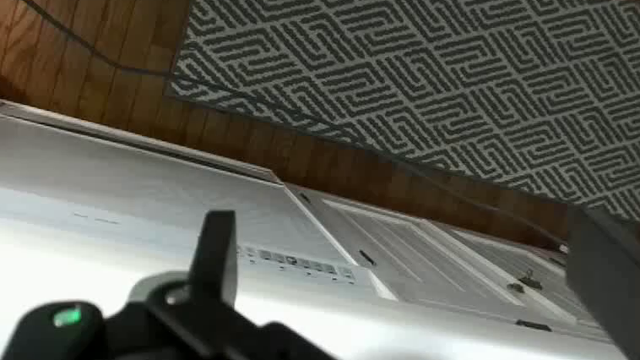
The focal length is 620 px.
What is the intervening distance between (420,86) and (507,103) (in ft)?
0.826

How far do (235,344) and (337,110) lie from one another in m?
1.411

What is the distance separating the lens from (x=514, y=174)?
168.7 centimetres

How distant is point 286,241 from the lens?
0.877 m

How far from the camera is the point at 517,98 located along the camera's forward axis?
1634 millimetres

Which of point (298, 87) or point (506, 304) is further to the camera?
point (298, 87)

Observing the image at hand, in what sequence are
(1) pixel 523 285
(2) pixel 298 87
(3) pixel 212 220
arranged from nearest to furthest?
(3) pixel 212 220, (1) pixel 523 285, (2) pixel 298 87

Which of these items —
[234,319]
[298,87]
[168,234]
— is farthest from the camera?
[298,87]

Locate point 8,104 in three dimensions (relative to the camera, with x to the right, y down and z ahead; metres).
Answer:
(-0.650, -0.158, 1.257)

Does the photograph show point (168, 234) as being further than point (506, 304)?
No

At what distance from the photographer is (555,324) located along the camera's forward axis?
988mm

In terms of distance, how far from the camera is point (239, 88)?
4.614 ft

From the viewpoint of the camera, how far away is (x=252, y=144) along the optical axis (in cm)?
144.6

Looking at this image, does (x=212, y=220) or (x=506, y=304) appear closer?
(x=212, y=220)

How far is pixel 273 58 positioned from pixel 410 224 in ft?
1.654

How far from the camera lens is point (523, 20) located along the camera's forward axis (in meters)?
1.584

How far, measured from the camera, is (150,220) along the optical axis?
0.763 meters

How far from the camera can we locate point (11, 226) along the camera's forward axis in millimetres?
542

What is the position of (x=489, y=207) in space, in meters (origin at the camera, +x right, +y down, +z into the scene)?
(0.450, 0.072, 1.685)

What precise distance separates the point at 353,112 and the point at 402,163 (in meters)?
0.189

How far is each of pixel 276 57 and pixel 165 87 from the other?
0.261 metres

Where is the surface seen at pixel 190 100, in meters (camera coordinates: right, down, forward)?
(-0.294, -0.181, 1.382)

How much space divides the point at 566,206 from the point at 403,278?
0.971m
